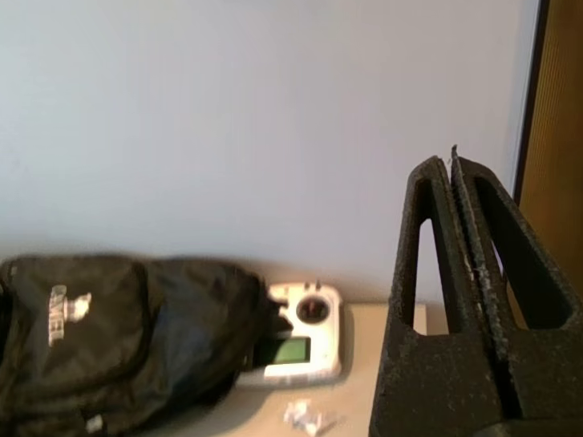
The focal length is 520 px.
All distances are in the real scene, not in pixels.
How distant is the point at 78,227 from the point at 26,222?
3.35 inches

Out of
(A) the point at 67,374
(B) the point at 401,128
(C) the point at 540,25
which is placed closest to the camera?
(C) the point at 540,25

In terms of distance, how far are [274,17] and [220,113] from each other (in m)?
0.157

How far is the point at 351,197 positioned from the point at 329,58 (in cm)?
22.3

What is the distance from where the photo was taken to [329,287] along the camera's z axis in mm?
891

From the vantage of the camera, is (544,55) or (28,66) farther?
(28,66)

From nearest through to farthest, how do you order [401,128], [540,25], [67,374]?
[540,25]
[401,128]
[67,374]

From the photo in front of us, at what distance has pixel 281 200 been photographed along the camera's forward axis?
31.09 inches

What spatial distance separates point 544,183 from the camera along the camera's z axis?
0.708 m

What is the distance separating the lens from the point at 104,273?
35.17 inches

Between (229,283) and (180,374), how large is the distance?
149mm

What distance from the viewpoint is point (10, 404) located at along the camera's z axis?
804 millimetres

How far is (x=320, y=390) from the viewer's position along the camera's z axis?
0.816m

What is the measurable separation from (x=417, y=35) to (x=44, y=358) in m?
0.674

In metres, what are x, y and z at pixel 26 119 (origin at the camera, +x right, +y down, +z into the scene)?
(-0.351, -0.135, 0.766)

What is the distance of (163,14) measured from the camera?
61.8cm

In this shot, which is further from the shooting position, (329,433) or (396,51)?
(329,433)

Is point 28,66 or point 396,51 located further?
point 28,66

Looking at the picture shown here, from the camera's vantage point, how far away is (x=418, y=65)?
60.0 cm

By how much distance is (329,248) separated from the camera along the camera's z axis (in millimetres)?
848

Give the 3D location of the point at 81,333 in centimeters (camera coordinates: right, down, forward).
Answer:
(-29.9, 16.6, 82.4)

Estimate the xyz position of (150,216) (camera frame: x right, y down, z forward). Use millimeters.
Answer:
(-214, -3, 863)

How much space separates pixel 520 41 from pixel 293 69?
0.890ft
